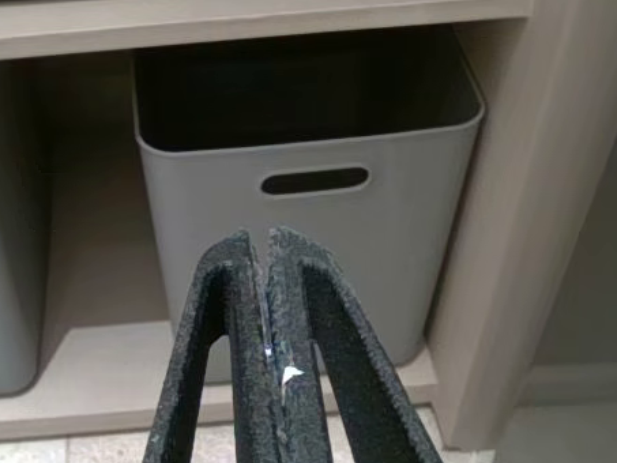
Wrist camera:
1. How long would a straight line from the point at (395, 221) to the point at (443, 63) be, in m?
0.135 metres
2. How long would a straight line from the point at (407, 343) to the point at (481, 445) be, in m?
0.120 metres
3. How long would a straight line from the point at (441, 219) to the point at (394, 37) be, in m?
0.213 metres
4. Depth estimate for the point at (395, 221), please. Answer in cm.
71.1 centimetres
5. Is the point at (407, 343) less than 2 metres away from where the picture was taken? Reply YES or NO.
YES
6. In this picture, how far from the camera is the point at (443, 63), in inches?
29.1 inches
